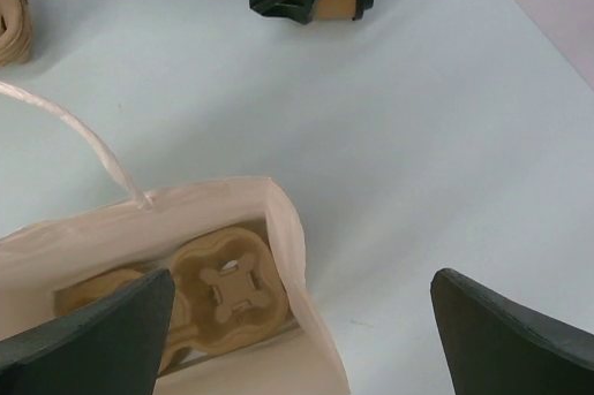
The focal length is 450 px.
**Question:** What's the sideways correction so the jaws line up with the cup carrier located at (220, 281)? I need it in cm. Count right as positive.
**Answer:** -7.3

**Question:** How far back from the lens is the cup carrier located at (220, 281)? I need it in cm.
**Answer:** 41.8

